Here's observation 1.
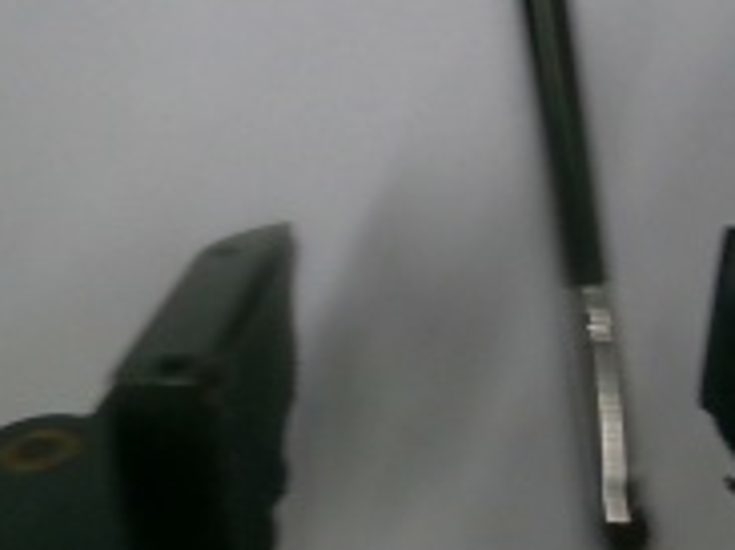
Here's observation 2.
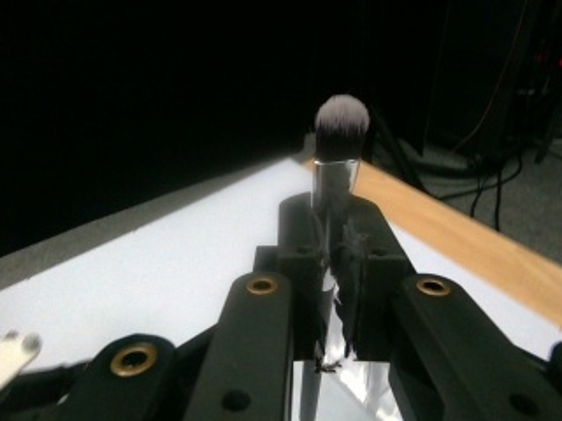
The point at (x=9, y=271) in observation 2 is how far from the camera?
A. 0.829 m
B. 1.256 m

B. 1.256 m

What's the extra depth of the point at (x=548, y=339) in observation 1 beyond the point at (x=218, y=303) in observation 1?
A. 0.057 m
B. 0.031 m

A. 0.057 m

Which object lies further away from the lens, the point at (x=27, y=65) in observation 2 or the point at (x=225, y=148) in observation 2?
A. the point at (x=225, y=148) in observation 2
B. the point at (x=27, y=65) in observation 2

A. the point at (x=225, y=148) in observation 2

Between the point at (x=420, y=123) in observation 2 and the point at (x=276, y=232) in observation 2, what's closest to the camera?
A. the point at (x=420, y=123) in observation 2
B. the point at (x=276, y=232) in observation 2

B. the point at (x=276, y=232) in observation 2

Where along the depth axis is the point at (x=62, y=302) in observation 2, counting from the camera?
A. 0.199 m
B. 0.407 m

B. 0.407 m

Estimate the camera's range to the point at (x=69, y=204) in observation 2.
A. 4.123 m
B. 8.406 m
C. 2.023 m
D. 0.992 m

D. 0.992 m

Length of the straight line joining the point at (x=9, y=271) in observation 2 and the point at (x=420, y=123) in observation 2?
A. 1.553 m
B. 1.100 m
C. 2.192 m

A. 1.553 m

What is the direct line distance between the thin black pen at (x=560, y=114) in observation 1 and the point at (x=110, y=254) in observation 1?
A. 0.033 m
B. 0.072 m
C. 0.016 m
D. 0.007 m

B. 0.072 m

